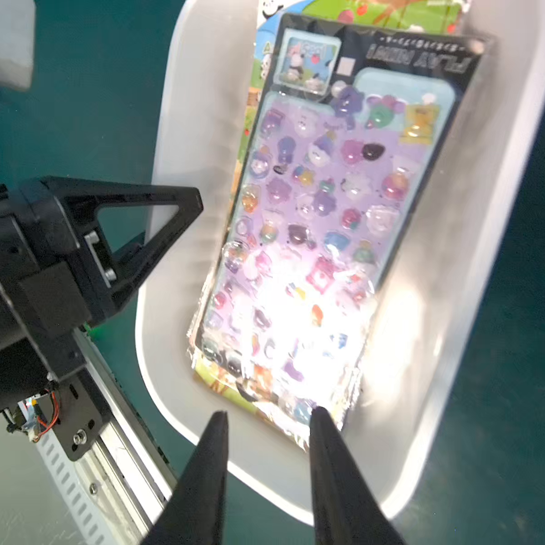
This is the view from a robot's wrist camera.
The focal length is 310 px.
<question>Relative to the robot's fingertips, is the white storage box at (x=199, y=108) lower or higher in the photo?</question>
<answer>Higher.</answer>
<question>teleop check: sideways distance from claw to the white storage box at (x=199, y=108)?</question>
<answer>Left by 41 mm.</answer>
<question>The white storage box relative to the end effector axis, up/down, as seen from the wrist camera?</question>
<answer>Up by 83 mm.</answer>
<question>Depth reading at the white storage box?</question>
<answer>186 mm.</answer>
